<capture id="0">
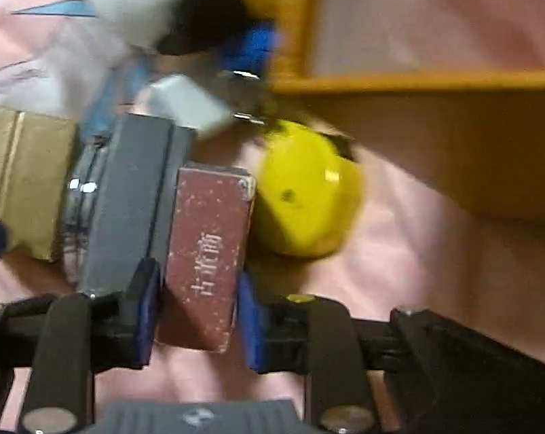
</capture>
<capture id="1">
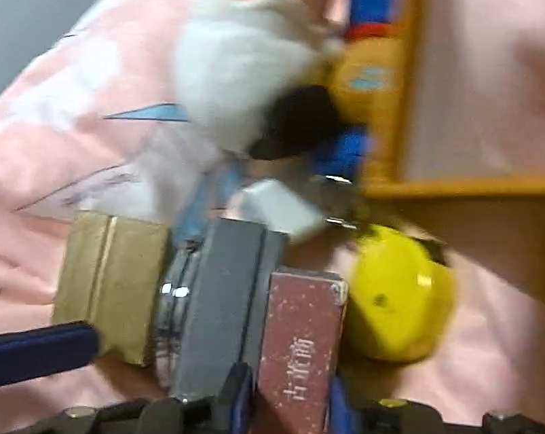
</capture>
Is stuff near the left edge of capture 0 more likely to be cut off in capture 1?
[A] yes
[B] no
B
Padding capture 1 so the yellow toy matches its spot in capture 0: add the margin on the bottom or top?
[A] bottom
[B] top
A
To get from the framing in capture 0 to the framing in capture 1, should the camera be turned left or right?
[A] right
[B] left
B
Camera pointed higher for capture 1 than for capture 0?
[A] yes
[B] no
A
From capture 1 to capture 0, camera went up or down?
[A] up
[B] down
B
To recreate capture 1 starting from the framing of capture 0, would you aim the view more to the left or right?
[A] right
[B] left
B
